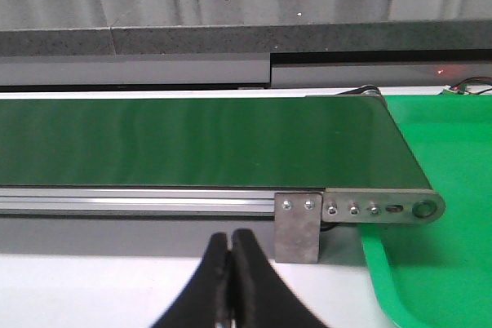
> The distance from the gripper fingertips to the green tray at (431, 270) is what?
About 241 mm
